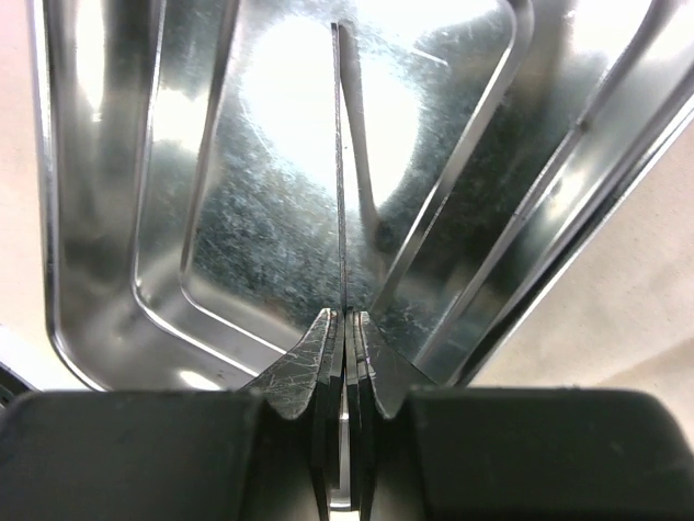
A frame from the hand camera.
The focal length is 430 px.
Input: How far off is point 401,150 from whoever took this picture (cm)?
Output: 14.6 centimetres
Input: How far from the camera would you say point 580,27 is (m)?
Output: 0.115 metres
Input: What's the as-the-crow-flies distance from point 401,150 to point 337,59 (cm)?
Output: 3.6 centimetres
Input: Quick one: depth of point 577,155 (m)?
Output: 0.131 metres
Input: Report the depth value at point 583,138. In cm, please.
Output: 12.8 centimetres
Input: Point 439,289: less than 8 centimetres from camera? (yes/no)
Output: no
